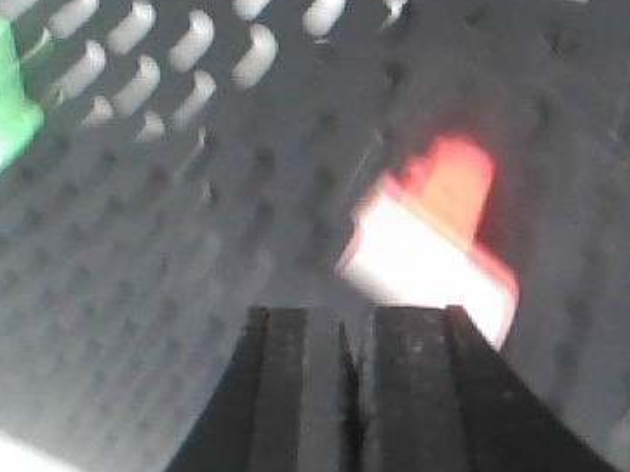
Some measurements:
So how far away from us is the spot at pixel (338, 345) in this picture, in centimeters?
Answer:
10.4 cm, roughly.
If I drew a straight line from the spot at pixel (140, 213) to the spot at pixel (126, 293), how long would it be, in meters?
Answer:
Close to 0.029 m.
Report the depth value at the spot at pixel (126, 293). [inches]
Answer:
About 9.4 in.
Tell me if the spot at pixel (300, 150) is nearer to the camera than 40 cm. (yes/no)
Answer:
yes
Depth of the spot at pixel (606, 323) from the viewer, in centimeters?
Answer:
Maybe 18.2 cm.
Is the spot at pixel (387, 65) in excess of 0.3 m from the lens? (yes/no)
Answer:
no
